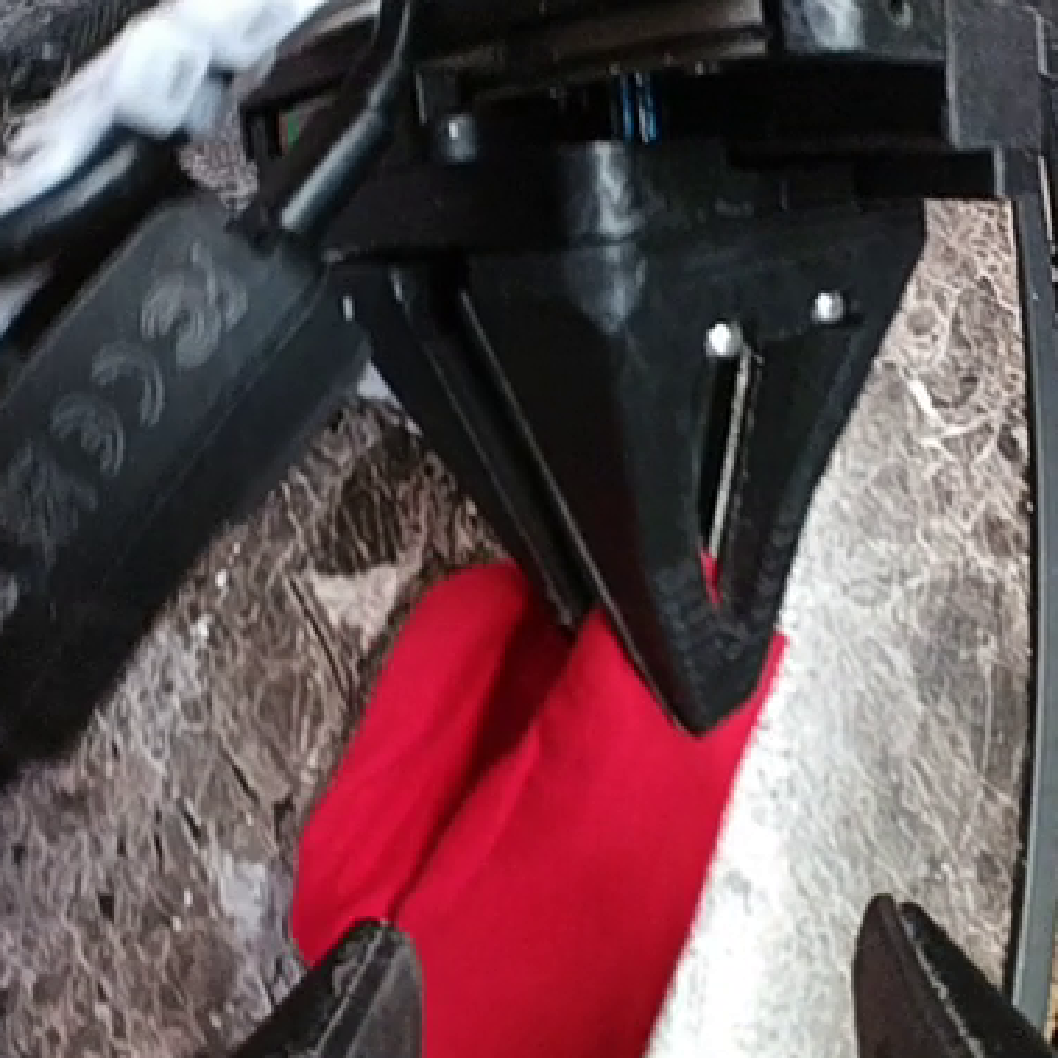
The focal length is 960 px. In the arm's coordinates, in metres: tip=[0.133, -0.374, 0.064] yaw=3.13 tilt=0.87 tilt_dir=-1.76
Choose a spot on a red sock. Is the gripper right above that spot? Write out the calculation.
Red sock: pixel (548, 894)
Going straight down, the gripper lands at: (582, 930)
Gap right in the picture ≈ -0.005 m
Gap up in the picture ≈ 0.005 m
Picture right, in the arm's axes = (cos(yaw), sin(yaw)) = (cos(3.13), sin(3.13)) = (-1.000, 0.012)
Picture up, in the arm's axes = (-sin(yaw), cos(yaw)) = (-0.012, -1.000)
Move = gap right × picture right + gap up × picture up = -0.005 × (-1.000, 0.012) + 0.005 × (-0.012, -1.000) = (0.005, -0.005) m
New position = tip + move = (0.133, -0.374) + (0.005, -0.005) = (0.138, -0.379) m
Distance to move = √(0.005² + (-0.005)²) = 0.007 m
Lined up (within 0.02 m)? 0.007 < 0.02, so yes
